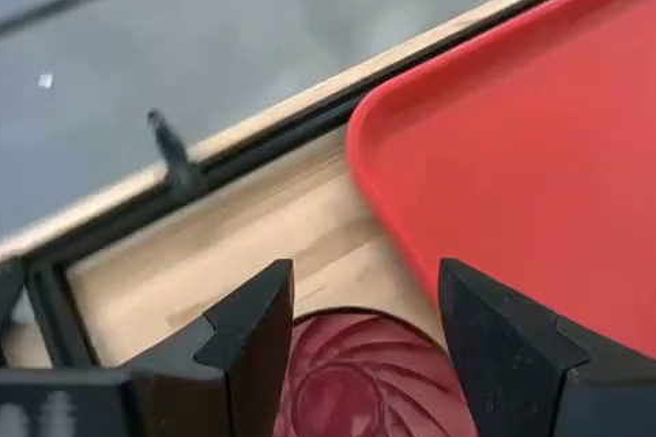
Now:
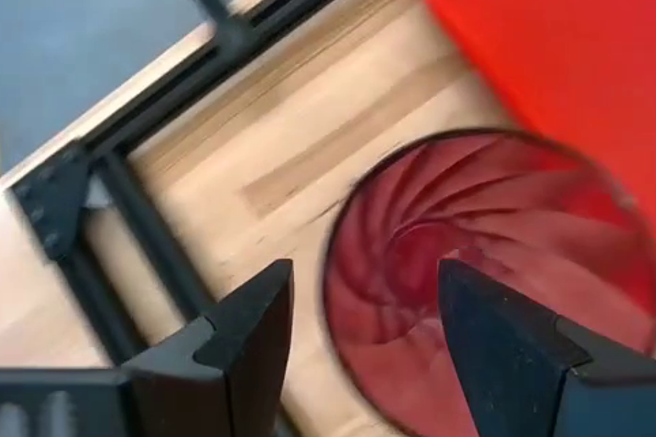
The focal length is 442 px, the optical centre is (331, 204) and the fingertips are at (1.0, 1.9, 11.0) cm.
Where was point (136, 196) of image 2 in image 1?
[64, 315]
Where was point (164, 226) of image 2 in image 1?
[86, 347]
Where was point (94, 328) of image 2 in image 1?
out of view
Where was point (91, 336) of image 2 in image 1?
out of view
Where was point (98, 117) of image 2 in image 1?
[42, 233]
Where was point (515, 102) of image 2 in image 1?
[418, 263]
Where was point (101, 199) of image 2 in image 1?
[27, 316]
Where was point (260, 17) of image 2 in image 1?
[212, 165]
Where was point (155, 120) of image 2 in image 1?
[100, 243]
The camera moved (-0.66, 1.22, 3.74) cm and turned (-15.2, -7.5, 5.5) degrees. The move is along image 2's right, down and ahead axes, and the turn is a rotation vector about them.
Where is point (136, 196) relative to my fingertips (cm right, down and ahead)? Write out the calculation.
Same point in image 1: (64, 315)
Lens distortion: small, but the shift is too small to rely on once the turn is undone
Depth by eye: about 29.1 cm
Right of the camera = (x - centre x) * depth / focal length = (136 - 331) * 29.1 / 442 = -12.8 cm
Down from the camera = (y - centre y) * depth / focal length = (196 - 204) * 29.1 / 442 = -0.5 cm
From the fingertips = (right, down, depth) - fingertips = (-12.8, -0.5, 29.1) - (1.0, 1.9, 11.0) = (-13.8, -2.4, 18.1) cm
Would the fingertips close on that exact spot? no
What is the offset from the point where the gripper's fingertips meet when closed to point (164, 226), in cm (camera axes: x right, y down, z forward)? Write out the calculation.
Same point in image 1: (86, 347)
Lens distortion: small, but the shift is too small to rely on once the turn is undone
Depth by eye: about 29.1 cm
Right of the camera = (x - centre x) * depth / focal length = (164 - 331) * 29.1 / 442 = -11.0 cm
Down from the camera = (y - centre y) * depth / focal length = (226 - 204) * 29.1 / 442 = 1.4 cm
From the fingertips = (right, down, depth) - fingertips = (-11.0, 1.4, 29.1) - (1.0, 1.9, 11.0) = (-12.0, -0.5, 18.1) cm
Would the fingertips close on that exact spot? no
